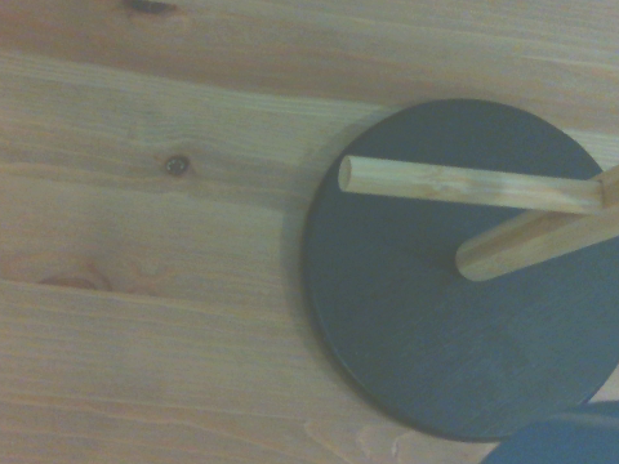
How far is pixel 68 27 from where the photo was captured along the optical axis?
362 mm

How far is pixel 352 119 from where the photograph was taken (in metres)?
0.375

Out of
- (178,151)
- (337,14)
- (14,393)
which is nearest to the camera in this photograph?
(14,393)

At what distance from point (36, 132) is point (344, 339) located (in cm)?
16.6

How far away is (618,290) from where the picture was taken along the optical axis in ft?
1.185

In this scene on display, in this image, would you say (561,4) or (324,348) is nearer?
(324,348)

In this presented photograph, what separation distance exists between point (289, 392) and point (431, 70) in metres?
0.171

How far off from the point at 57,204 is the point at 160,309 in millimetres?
66

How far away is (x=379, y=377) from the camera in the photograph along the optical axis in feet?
1.100

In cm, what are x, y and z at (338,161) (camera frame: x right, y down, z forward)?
(1.3, -3.2, 35.8)

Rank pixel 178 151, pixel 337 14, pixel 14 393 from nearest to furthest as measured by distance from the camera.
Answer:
1. pixel 14 393
2. pixel 178 151
3. pixel 337 14

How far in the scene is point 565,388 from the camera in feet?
1.140

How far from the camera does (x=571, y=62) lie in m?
0.400

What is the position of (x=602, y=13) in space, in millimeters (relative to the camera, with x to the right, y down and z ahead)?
(150, -112, 409)

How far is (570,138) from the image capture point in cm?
37.6

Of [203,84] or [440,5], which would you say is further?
[440,5]

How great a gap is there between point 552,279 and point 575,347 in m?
0.032

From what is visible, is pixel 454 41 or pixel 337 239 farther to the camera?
pixel 454 41

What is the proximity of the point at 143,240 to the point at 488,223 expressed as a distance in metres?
0.155

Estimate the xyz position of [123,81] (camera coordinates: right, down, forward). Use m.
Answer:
(-0.086, -0.070, 0.360)

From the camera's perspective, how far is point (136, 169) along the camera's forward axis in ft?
1.157

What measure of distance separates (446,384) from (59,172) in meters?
0.194

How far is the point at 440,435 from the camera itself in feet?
1.107
